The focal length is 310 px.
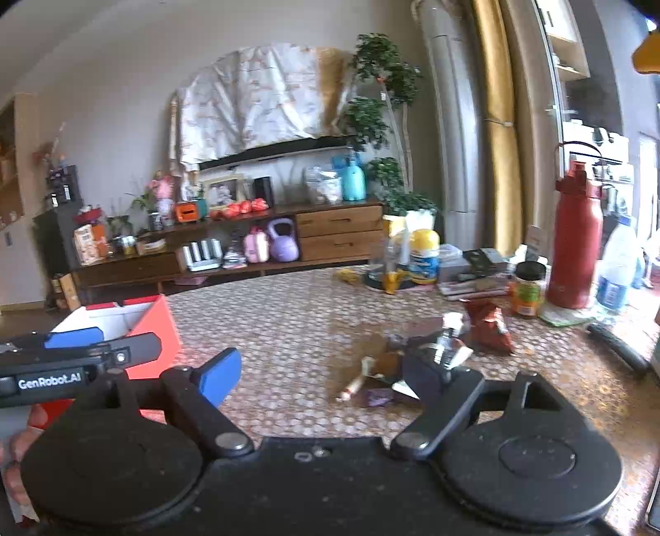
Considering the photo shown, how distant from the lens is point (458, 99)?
130.8 centimetres

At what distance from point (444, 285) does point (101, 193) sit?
263.8 cm

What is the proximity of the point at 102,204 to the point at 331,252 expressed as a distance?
78.10 inches

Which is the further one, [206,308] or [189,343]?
[206,308]

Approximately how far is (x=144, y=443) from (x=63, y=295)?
9.188 feet

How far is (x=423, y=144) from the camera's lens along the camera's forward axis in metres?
1.642

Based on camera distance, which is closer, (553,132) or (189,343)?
(189,343)

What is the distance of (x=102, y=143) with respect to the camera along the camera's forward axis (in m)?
1.832

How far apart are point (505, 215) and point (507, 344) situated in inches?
51.79

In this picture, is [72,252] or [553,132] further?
[72,252]

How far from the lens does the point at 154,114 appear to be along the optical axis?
1.752 metres

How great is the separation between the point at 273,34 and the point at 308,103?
578 mm

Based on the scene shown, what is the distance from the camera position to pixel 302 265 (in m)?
1.817

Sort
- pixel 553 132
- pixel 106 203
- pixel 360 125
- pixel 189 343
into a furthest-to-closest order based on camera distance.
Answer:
pixel 106 203 > pixel 360 125 > pixel 553 132 > pixel 189 343

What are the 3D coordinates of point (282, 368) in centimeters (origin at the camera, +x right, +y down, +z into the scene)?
(-6.0, 12.3, 42.4)

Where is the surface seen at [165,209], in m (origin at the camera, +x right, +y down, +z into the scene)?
(-1.128, -0.512, 1.938)

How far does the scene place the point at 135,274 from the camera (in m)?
1.919

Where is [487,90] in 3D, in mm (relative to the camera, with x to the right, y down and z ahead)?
(828, -973, 1178)

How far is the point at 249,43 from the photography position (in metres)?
1.521

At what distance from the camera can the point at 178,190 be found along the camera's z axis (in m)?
1.890

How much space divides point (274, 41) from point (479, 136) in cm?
138.0

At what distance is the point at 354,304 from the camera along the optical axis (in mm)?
576

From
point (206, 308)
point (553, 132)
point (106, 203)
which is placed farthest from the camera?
point (106, 203)
